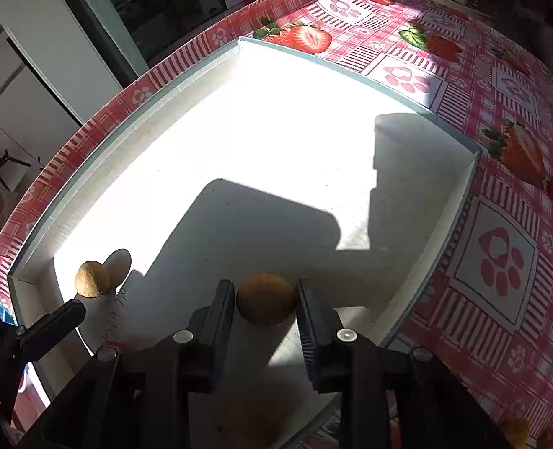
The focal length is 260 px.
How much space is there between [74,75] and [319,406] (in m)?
1.330

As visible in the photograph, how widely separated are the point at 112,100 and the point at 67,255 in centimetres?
12.6

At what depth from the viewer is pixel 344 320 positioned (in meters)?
0.119

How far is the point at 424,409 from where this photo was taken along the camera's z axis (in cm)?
4.4

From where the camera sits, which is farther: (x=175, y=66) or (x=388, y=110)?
(x=175, y=66)

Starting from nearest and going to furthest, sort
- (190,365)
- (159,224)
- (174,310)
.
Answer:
(190,365) < (174,310) < (159,224)

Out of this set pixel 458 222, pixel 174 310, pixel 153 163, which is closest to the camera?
pixel 458 222

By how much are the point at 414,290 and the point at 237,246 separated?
0.304ft

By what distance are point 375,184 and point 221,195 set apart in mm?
93

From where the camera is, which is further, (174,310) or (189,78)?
(189,78)

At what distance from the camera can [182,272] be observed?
5.41 inches

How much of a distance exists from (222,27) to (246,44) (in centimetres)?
3.9

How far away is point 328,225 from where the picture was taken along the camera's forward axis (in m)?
0.139

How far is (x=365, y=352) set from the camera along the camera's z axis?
6.8 cm

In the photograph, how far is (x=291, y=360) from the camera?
0.114 m

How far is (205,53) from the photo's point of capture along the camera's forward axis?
0.622 ft

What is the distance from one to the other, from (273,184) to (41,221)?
17.5cm

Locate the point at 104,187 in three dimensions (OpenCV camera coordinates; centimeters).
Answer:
(-13.2, -2.8, 16.4)

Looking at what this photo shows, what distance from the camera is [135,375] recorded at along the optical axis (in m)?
0.059

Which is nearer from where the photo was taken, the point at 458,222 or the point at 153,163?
the point at 458,222

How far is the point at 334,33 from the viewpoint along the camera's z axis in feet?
0.757

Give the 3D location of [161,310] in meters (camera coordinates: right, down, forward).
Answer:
(-0.064, 0.049, 0.129)

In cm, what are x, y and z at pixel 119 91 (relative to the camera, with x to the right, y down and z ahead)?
(-76.3, -65.5, 96.8)
